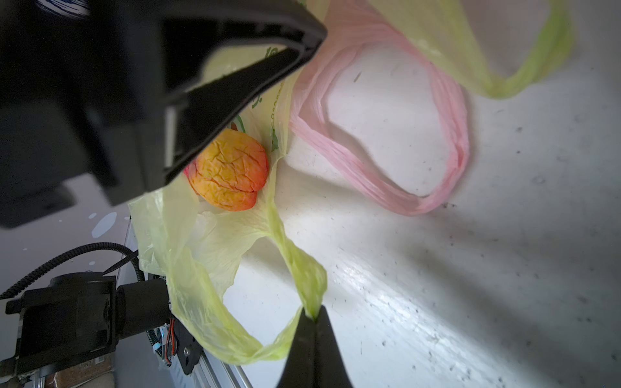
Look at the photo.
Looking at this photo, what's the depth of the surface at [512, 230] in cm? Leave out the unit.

10.8

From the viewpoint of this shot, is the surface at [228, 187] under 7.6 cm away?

No

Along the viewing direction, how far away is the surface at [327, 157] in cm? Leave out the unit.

17.2

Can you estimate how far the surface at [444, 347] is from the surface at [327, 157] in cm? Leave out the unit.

13.4

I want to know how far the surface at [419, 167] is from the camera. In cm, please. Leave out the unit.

13.4

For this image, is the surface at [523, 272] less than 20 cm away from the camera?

Yes

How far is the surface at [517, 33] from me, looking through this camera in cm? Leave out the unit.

10.9

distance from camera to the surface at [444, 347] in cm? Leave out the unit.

12.3

